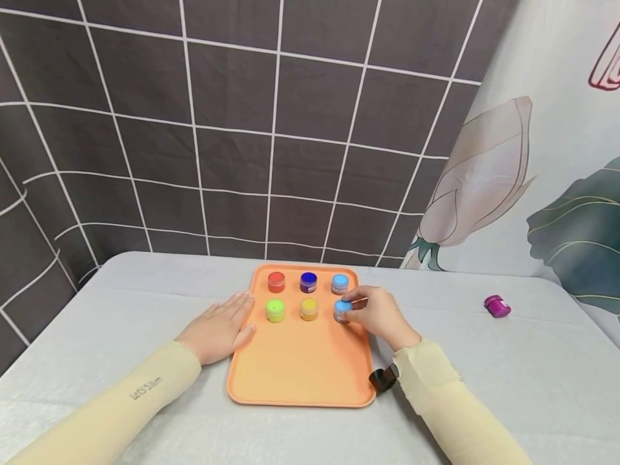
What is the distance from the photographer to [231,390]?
434 millimetres

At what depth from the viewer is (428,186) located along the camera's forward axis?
0.550 meters

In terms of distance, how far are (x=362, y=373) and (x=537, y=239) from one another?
49.6 centimetres

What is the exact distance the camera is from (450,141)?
1.638ft

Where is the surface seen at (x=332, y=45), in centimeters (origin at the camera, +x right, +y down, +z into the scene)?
(3.2, -29.2, 42.7)

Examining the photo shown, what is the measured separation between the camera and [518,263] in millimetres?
663

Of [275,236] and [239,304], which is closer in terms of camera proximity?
[239,304]

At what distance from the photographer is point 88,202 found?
0.582m

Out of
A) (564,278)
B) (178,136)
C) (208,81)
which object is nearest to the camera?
(208,81)

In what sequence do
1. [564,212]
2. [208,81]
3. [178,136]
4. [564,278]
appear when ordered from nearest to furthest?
[208,81] < [178,136] < [564,212] < [564,278]

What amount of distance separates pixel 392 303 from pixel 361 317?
57 millimetres

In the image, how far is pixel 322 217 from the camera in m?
0.608

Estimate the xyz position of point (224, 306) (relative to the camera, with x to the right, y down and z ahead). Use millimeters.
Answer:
(-147, 144, 529)

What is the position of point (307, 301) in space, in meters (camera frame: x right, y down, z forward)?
(-0.004, 0.138, 0.544)

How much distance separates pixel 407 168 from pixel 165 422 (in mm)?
550

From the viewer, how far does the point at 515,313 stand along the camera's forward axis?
1.967 ft

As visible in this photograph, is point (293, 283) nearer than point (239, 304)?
No

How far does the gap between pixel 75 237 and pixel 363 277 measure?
586 millimetres

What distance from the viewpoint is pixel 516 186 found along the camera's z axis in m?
0.561

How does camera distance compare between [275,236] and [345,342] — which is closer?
[345,342]

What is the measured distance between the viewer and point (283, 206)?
59.3cm

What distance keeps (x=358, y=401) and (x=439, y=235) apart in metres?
0.387

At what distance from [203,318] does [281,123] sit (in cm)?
37.0
